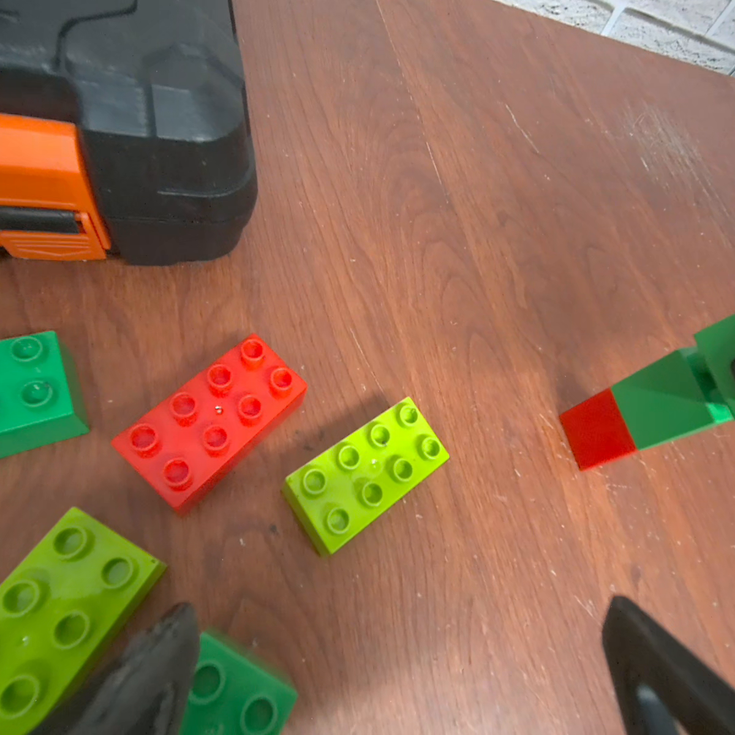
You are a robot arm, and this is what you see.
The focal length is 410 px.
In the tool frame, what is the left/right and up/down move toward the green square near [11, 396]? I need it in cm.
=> 13.1 cm to the left, then 2.2 cm up
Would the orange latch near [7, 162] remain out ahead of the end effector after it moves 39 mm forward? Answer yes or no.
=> yes
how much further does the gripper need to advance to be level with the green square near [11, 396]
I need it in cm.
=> 5.7 cm
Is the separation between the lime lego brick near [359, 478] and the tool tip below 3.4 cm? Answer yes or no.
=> no
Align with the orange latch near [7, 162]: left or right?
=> left
